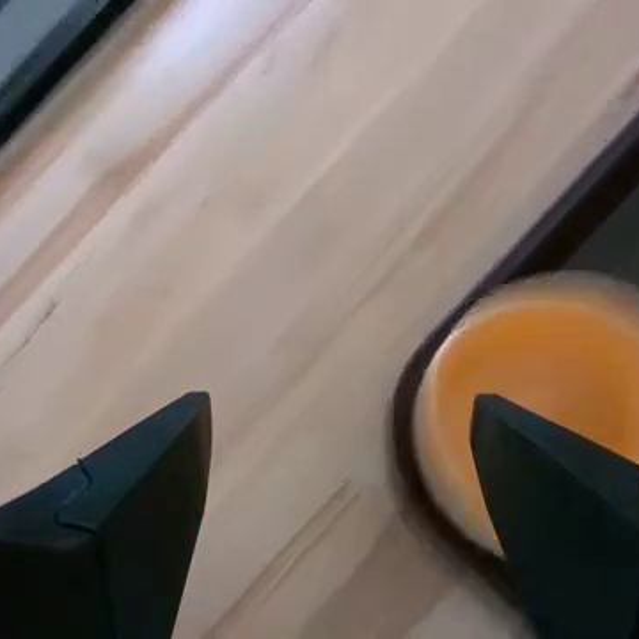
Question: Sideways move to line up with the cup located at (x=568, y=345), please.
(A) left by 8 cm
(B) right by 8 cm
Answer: B

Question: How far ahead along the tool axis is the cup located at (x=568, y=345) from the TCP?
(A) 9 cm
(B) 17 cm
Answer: A

